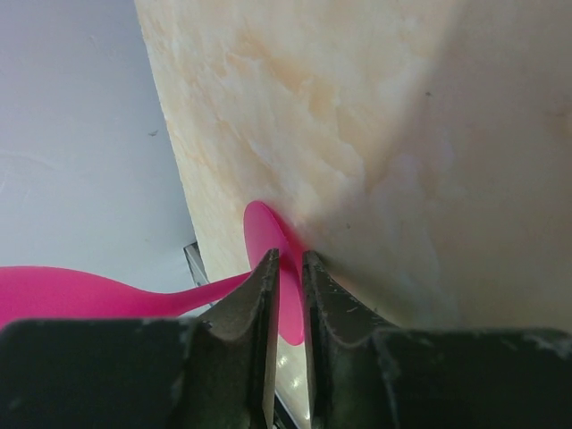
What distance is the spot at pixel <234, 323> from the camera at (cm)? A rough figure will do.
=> 8 centimetres, roughly.
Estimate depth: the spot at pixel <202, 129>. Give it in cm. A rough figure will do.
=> Close to 20 centimetres.
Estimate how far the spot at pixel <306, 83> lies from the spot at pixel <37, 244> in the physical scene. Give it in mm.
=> Straight line: 389 millimetres.
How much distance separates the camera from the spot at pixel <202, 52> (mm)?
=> Its depth is about 152 millimetres.
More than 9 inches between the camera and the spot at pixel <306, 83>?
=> no
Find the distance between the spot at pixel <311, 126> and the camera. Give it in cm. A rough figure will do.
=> I'd estimate 11 centimetres.
